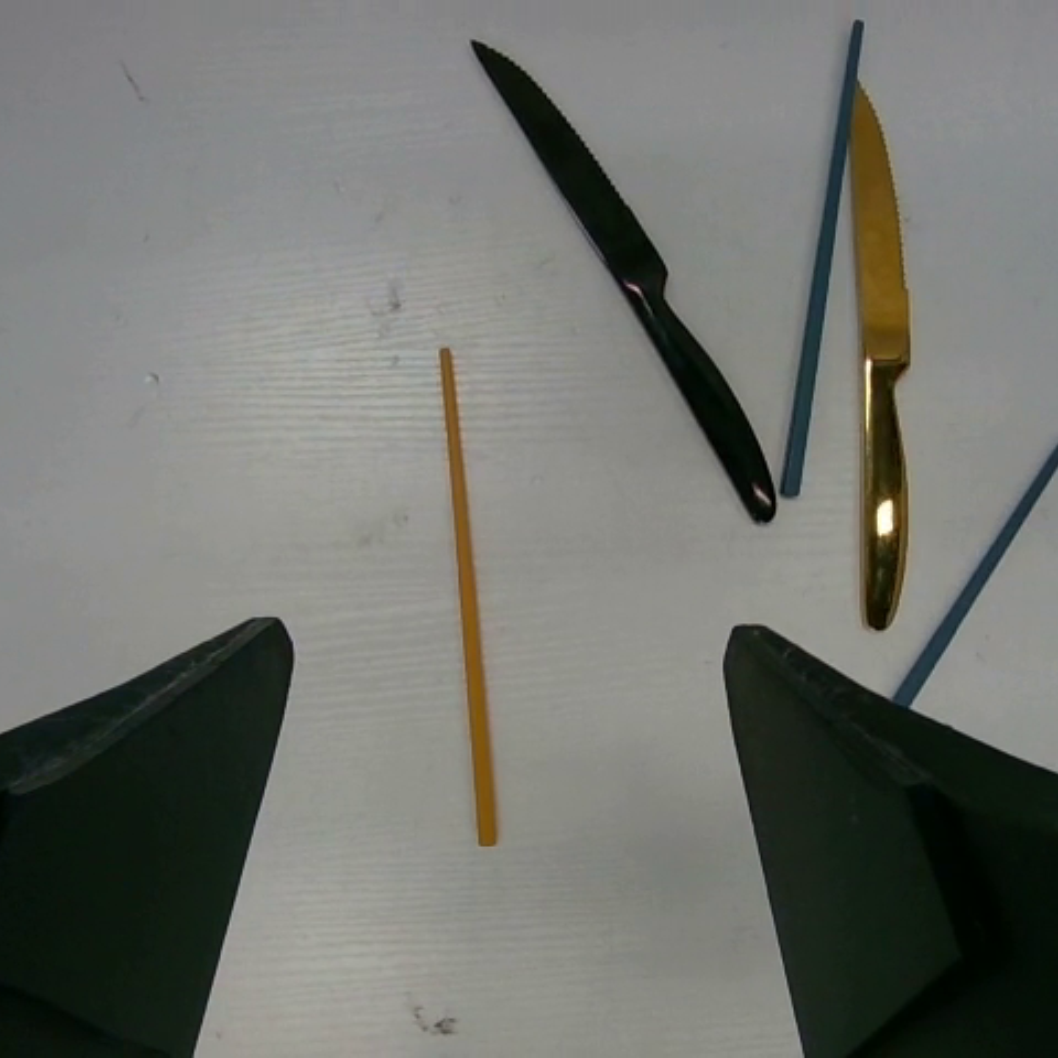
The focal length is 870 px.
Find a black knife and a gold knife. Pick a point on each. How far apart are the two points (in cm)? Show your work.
Black knife: at (627, 252), depth ≈ 32.9 cm
Gold knife: at (882, 296), depth ≈ 33.1 cm
Offset in the image plane ≈ 10.0 cm
Depth offset = 33.1 − 32.9 = 0.2 cm
Total distance = √(offset in the image plane² + depth offset²) = √(10.0² + 0.2²) = 10.0 cm
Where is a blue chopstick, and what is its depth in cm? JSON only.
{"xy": [975, 585], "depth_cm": 33.0}
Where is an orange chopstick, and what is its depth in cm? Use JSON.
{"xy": [486, 794], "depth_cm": 32.5}
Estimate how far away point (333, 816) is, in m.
0.325
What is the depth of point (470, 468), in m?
0.329
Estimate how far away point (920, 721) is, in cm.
9.8
